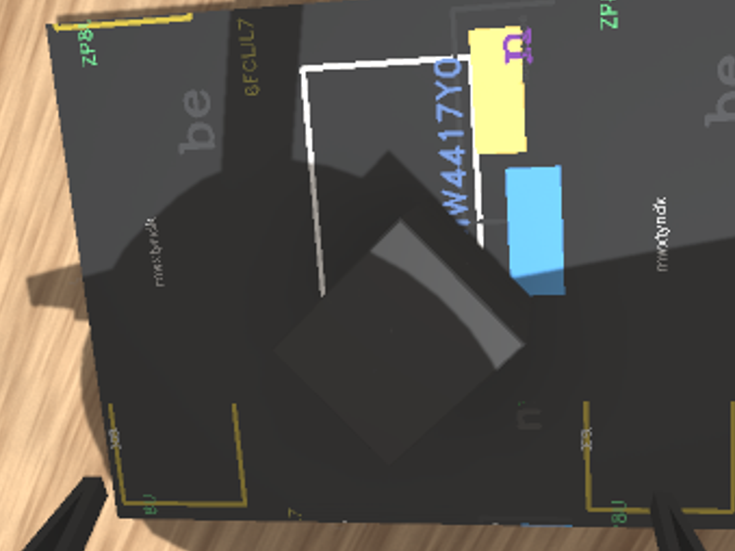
Depth-wise, of the spot at pixel <170, 5> and the spot at pixel <482, 291>, the nearer is the spot at pixel <482, 291>.
The book at <569, 168> has a depth from the camera of 7.6in.
The estimated distance from the spot at pixel <482, 291> to the book at <569, 168> is 1.8in.
The spot at pixel <540, 241> sits 7.8in from the camera.
From the viewpoint of this photo, the spot at pixel <354, 187> is 8.1in away.
